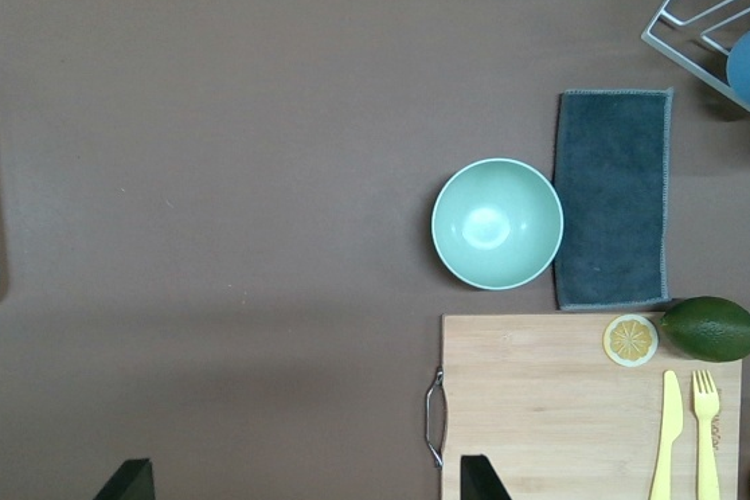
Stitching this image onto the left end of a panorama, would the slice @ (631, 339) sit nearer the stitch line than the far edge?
yes
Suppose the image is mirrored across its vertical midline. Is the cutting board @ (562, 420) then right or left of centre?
left
